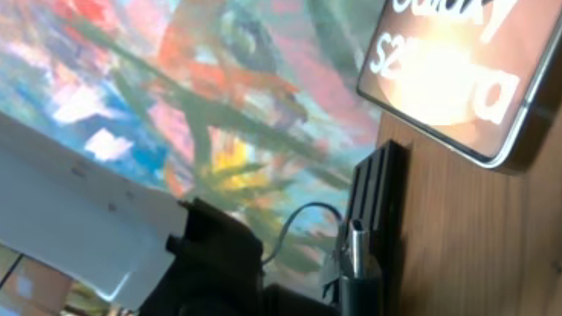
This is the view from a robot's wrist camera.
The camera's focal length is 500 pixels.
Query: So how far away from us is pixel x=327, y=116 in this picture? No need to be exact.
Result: About 0.99 m.
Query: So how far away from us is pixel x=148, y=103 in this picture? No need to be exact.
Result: About 1.09 m.
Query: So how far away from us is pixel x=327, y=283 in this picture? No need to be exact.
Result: About 0.40 m.
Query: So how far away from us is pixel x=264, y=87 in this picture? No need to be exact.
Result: About 0.98 m.
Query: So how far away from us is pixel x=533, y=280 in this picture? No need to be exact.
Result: About 0.25 m.
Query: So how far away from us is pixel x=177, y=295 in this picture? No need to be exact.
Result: About 0.29 m.
